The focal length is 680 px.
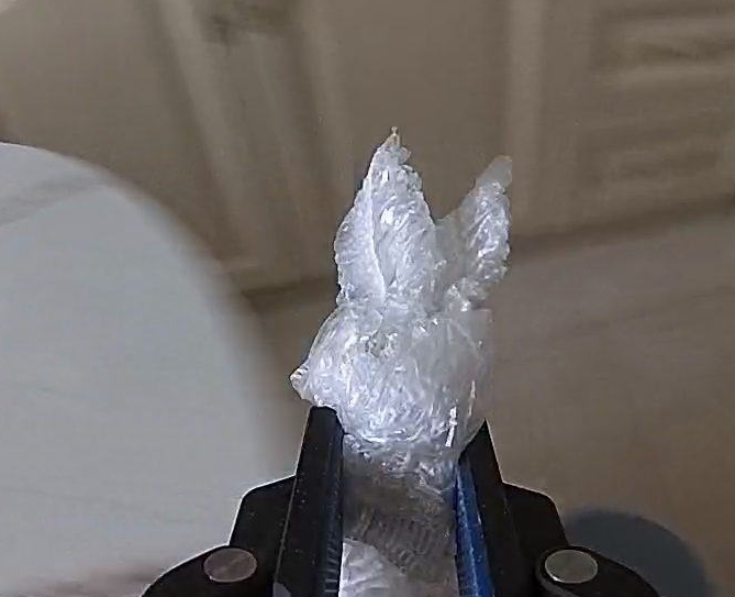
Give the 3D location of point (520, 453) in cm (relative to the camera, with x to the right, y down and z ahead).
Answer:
(21.8, 22.5, 96.2)

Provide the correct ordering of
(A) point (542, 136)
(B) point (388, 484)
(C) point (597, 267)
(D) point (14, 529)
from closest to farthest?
1. (B) point (388, 484)
2. (D) point (14, 529)
3. (A) point (542, 136)
4. (C) point (597, 267)

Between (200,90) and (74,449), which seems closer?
(74,449)

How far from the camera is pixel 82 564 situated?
197 millimetres

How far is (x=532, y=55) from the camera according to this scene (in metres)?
0.833

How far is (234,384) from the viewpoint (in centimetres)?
23.8

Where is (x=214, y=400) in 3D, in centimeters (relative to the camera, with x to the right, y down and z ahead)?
(-5.3, 3.6, 23.4)

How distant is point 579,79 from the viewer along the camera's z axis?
2.856ft

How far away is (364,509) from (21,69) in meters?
0.798

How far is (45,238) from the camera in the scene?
300mm

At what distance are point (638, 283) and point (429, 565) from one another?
1.134 meters

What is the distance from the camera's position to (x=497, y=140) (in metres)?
0.931

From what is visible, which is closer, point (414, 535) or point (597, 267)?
point (414, 535)

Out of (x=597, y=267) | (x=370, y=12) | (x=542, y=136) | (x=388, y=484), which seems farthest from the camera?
(x=597, y=267)

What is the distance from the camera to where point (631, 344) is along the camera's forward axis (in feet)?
3.509

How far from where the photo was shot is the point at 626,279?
3.804 ft

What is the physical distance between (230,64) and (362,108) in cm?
18.1

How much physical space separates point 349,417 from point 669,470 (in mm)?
938

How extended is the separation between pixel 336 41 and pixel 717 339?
2.578ft

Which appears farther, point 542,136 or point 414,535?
point 542,136

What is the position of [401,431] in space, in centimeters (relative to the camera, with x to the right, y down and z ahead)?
(0.6, 2.3, 11.6)

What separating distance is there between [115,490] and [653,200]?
1.053m

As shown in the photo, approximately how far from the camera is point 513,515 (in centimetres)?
9.8
